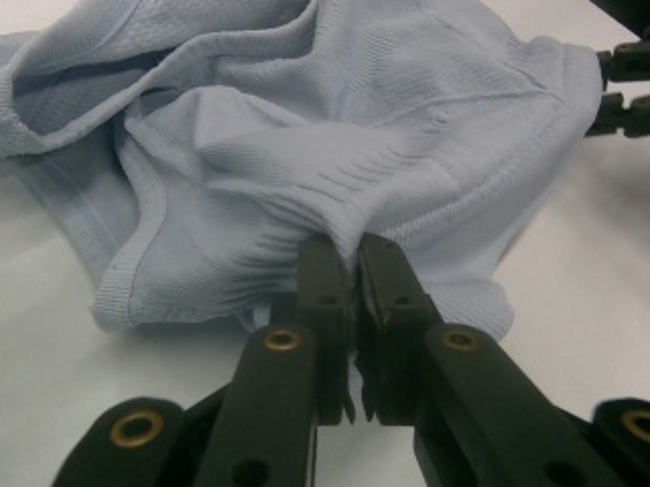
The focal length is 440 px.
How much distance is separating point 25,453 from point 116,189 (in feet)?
0.315

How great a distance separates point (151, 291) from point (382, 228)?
0.065m

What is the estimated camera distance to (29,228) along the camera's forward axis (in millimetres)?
162

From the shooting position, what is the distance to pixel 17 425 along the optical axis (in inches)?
5.15

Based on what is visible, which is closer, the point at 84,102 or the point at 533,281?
the point at 84,102

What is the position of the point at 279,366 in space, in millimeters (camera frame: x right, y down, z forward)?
(-7, 18, 66)

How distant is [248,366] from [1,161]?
16.9 centimetres

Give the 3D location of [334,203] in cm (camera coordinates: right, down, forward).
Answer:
(0.2, -0.9, 10.6)

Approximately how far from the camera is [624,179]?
0.309m

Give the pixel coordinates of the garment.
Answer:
(330,122)

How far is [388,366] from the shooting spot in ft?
0.255

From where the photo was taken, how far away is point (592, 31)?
0.413 meters

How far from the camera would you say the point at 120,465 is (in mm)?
50

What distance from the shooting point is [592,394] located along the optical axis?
0.683 ft

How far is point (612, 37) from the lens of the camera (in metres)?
0.418

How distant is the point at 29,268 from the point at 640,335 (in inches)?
11.33

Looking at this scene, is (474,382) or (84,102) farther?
(84,102)

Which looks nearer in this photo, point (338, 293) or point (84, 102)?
point (338, 293)
